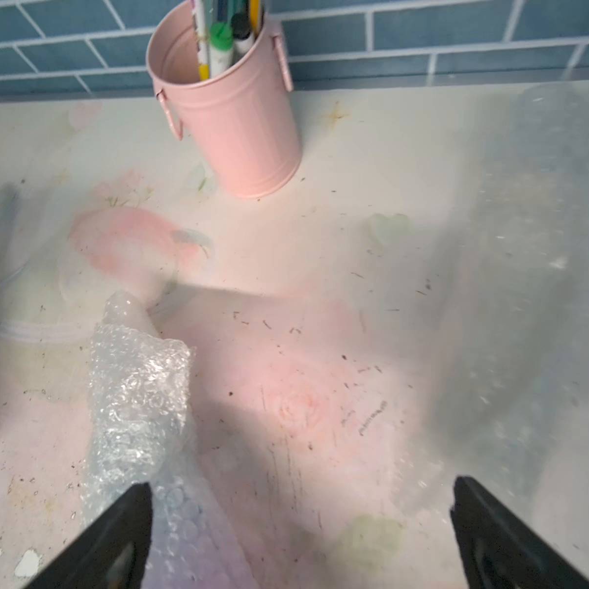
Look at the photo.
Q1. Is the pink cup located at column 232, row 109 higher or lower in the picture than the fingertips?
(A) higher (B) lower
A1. (A) higher

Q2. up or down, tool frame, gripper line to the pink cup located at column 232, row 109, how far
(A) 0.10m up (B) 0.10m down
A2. (A) 0.10m up

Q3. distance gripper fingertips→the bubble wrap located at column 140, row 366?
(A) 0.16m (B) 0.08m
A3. (A) 0.16m

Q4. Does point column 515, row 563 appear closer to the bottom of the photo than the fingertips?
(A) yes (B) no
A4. (A) yes

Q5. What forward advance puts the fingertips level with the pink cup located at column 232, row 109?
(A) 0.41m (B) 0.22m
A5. (B) 0.22m

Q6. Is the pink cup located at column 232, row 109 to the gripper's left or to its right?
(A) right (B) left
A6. (B) left

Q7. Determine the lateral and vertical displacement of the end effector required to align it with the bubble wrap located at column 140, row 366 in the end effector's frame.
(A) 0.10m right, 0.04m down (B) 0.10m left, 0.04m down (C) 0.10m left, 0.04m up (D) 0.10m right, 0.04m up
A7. (B) 0.10m left, 0.04m down

